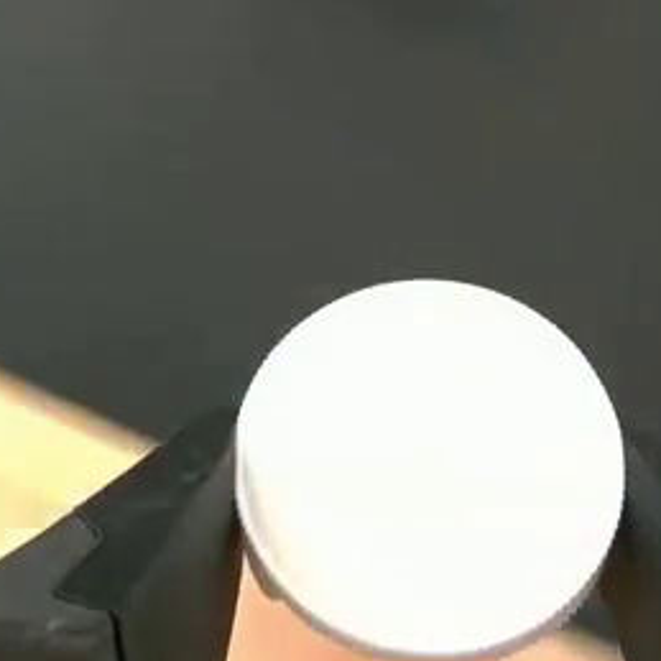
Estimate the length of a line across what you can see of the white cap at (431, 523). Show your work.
Physical span ≈ 4.6 cm
Edges: (421, 281), (438, 658)
Span in the image = sqrt((438 - 421)^2 + (658 - 281)^2) = 377 px
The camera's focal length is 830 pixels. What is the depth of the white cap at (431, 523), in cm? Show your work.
Depth = focal length * physical span / span in the image = 830 * 4.6 / 377 = 10.1 cm
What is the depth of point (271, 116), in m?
0.279
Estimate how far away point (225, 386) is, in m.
0.243
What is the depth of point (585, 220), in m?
0.269
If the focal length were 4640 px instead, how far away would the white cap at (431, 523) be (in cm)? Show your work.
Depth = focal length * physical span / span in the image = 4640 * 4.6 / 377 = 56.6 cm
